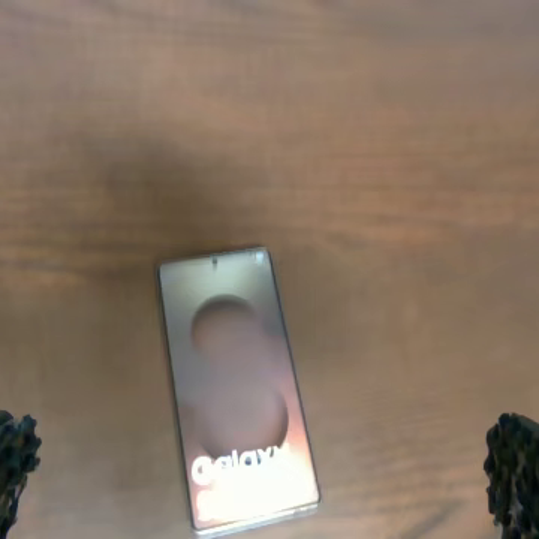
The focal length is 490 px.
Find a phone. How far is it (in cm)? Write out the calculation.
Position in the image: (243, 431)
Opposite edges: (176, 401), (295, 381)
Size in the image = √((295 − 176)² + (401 − 381)²) = 121 px
True size ≈ 7.5 cm
Distance = focal length × true size ÷ size in the image = 490 × 7.5 ÷ 121 = 30.4 cm
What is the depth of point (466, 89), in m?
0.430
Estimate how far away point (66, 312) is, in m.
0.305
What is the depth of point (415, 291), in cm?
35.1
